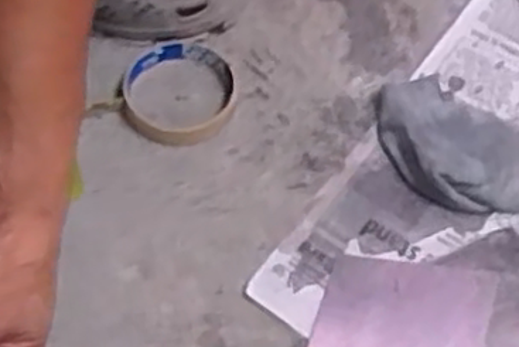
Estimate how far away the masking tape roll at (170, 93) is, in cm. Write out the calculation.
Endpoints: (119, 93), (236, 93)
Physical span ≈ 8.5 cm
Span in the image = 236 - 119 = 117 px
Focal length ≈ 930 px
Depth = focal length · physical span / span in the image = 930 · 8.5 / 117 = 67.6 cm
